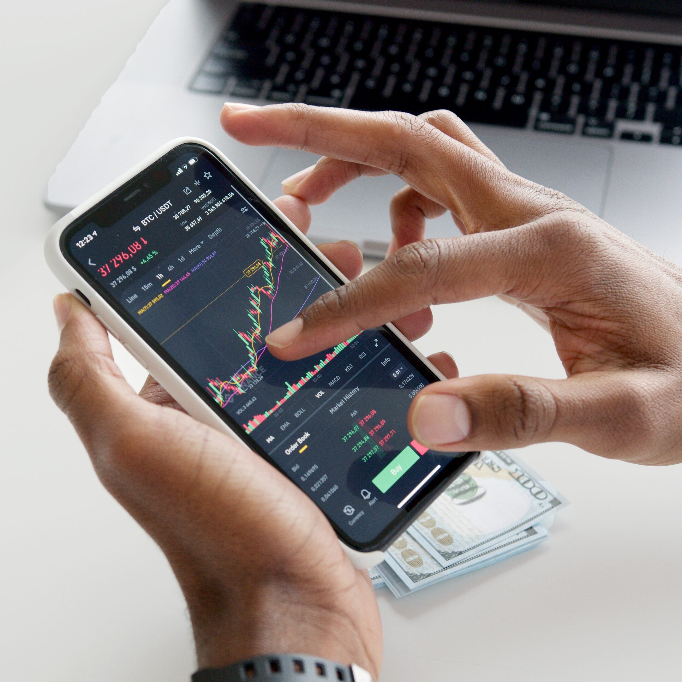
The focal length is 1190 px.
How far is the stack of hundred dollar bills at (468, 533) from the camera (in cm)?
44.9
